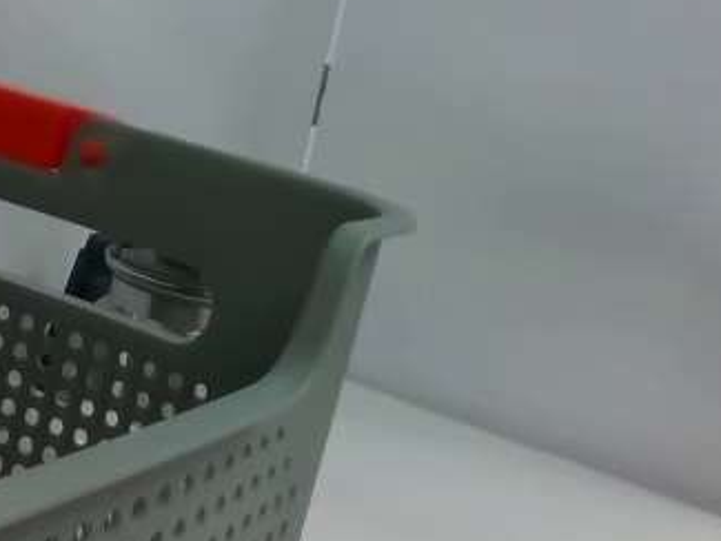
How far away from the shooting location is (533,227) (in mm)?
898

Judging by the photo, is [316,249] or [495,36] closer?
[316,249]

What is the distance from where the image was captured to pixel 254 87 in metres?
0.850

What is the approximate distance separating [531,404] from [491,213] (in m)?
0.128

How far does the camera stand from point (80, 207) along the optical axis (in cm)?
43.8

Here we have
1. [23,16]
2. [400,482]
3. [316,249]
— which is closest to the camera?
[316,249]

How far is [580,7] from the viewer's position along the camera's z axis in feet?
2.863

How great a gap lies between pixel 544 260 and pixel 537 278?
0.041ft

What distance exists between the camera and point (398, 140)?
917mm

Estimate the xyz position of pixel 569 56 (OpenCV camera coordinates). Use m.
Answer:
(0.134, -0.138, 0.878)

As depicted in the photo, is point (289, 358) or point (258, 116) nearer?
point (289, 358)

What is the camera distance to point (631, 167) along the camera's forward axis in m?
0.876

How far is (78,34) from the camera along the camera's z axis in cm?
65.1

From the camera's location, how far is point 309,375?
31.4 centimetres

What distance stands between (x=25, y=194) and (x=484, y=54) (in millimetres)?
502

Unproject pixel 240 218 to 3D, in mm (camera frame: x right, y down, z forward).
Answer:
(-37, -16, 413)

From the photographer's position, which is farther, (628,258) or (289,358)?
(628,258)

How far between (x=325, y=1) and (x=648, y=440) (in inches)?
13.99

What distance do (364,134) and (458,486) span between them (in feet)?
0.874

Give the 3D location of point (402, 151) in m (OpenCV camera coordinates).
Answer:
(0.029, -0.081, 0.917)

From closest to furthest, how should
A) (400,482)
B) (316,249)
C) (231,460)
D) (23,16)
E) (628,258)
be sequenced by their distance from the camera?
(231,460) → (316,249) → (23,16) → (400,482) → (628,258)

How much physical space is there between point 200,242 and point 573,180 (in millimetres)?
506

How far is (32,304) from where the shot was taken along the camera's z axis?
0.449 m
